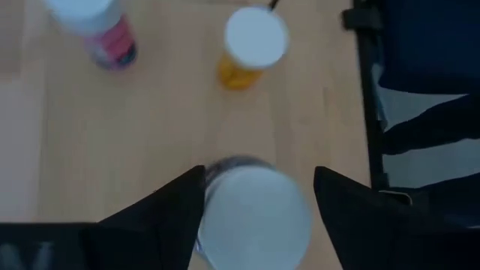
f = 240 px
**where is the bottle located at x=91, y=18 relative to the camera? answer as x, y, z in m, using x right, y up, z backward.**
(-0.088, 0.070, -0.140)

